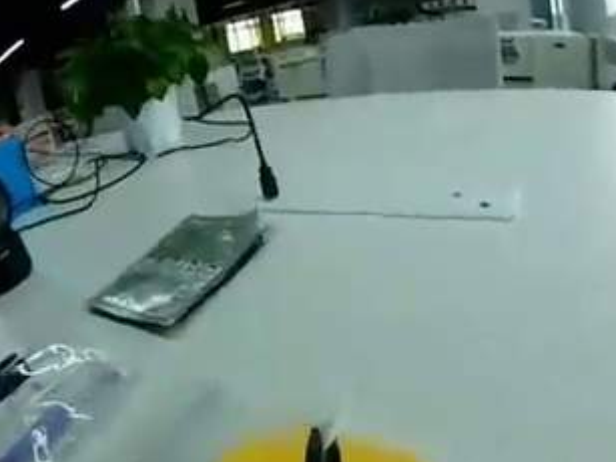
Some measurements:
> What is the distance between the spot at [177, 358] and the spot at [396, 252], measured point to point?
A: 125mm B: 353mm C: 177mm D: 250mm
C
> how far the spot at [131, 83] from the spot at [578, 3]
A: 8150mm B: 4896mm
B
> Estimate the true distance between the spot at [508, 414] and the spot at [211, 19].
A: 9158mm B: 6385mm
B
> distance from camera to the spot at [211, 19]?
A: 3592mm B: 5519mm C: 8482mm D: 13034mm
B
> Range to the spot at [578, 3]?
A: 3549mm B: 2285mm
A
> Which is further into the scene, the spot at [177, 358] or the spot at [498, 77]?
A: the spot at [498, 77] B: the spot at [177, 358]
A
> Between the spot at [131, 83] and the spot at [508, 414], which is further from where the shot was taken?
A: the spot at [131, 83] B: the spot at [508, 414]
A
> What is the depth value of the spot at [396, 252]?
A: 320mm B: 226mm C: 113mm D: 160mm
A
